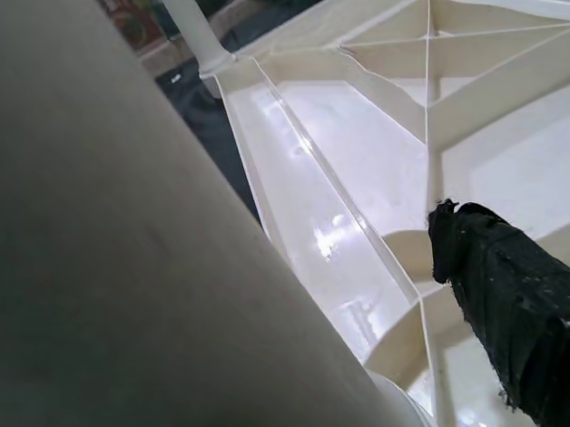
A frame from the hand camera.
camera depth of the leg at (x=146, y=224) ... 2.2 in
distance between the spot at pixel (x=174, y=274) and the leg at (x=146, y=224) ... 1.0 in
the spot at pixel (x=140, y=248) z distance from camera ... 2.4 in
the spot at pixel (x=174, y=274) camera distance ... 3.1 in
the spot at pixel (x=136, y=271)–the spot at pixel (x=119, y=99) distance ... 1.3 in
distance between the spot at pixel (x=14, y=402) and the spot at pixel (x=3, y=200) ... 1.1 in
the spot at pixel (x=136, y=271) range from camera ... 2.8 in
camera-to-spot at pixel (x=14, y=402) distance ... 2.0 in
